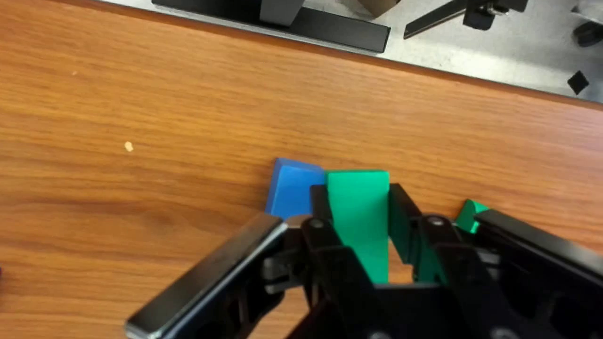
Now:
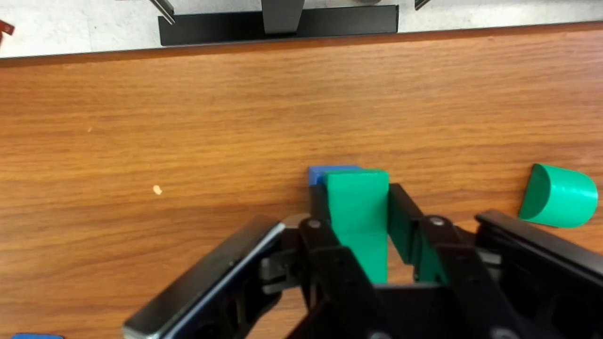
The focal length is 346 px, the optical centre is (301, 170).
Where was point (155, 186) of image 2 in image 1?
[127, 143]
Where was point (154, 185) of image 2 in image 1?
[126, 141]
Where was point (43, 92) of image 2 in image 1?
[35, 25]
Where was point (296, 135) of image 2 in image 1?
[272, 126]
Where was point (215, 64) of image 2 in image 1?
[212, 43]
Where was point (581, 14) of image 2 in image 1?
[544, 80]
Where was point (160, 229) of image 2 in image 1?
[123, 184]
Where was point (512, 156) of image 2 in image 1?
[451, 188]
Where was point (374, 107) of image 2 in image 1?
[346, 118]
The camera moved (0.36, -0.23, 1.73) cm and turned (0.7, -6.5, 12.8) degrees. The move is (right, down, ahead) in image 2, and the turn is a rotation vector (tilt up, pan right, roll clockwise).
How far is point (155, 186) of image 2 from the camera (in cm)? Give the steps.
Same point in image 1: (127, 143)
Lens distortion: small
With the camera's turn undone = (127, 143) rotated by (-0.7, 6.5, -12.8) degrees = (172, 181)
Shift in x = 172 - 155 = 17 px
Pixels from centre = 172 - 301 = -129 px
Depth = (focal length × move right - pixels from centre × move ahead) / shift = (346 × 0.36 - (-129) × 1.73) / 17 = (124.56 - (-223.17)) / 17 = 347.73 / 17 = 20.5 cm
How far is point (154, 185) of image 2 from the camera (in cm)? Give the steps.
Same point in image 1: (126, 141)
Lens distortion: small
With the camera's turn undone = (126, 141) rotated by (-0.7, 6.5, -12.8) degrees = (171, 180)
Shift in x = 171 - 154 = 17 px
Pixels from centre = 171 - 301 = -130 px
Depth = (focal length × move right - pixels from centre × move ahead) / shift = (346 × 0.36 - (-130) × 1.73) / 17 = (124.56 - (-224.9)) / 17 = 349.46 / 17 = 20.6 cm
